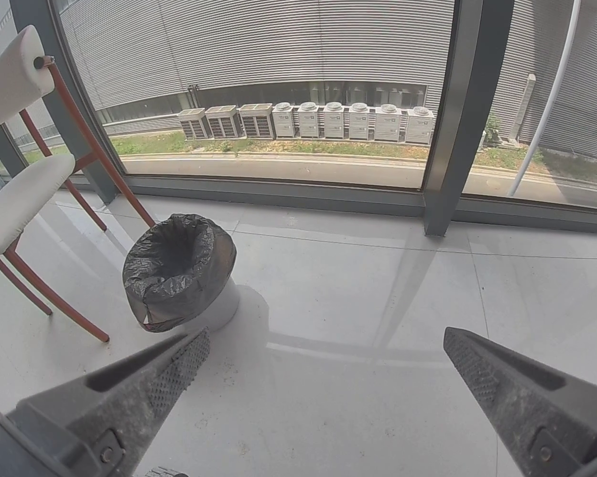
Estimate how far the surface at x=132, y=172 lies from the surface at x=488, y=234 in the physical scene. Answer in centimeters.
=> 152.5 centimeters
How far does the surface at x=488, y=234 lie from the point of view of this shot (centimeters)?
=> 60.5 centimeters
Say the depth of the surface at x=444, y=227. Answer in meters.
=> 0.600 meters
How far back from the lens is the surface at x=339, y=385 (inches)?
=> 16.6 inches
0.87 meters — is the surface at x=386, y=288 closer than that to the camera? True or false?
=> True
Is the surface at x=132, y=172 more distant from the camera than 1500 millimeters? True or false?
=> False
